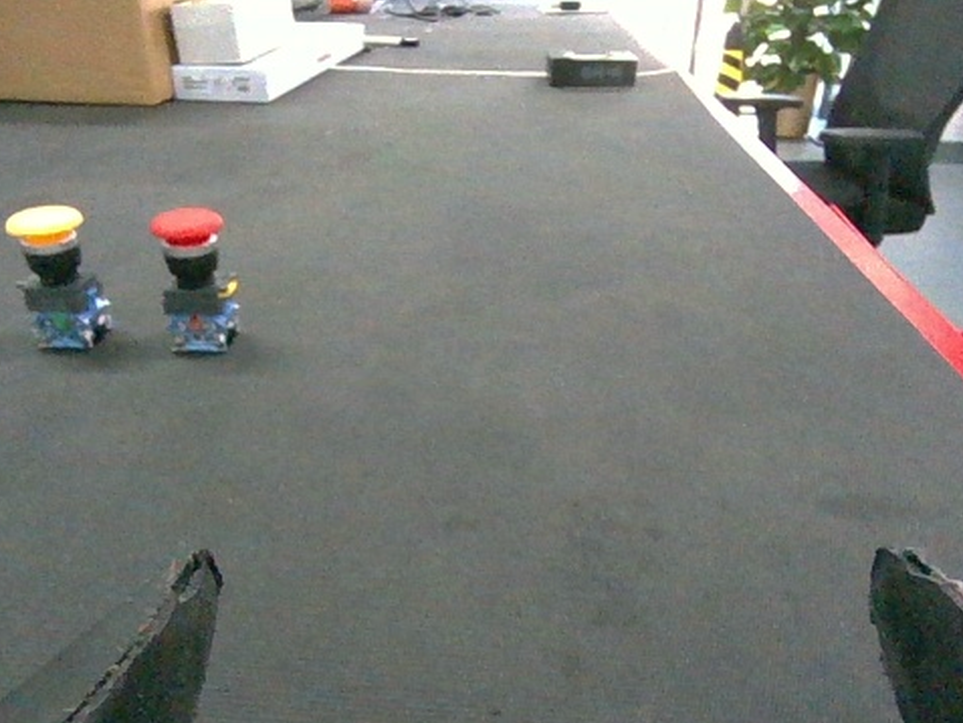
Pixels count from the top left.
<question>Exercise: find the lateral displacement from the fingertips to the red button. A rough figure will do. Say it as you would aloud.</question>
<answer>seventeen centimetres left</answer>
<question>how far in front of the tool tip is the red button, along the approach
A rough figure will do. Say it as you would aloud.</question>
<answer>thirty-six centimetres</answer>
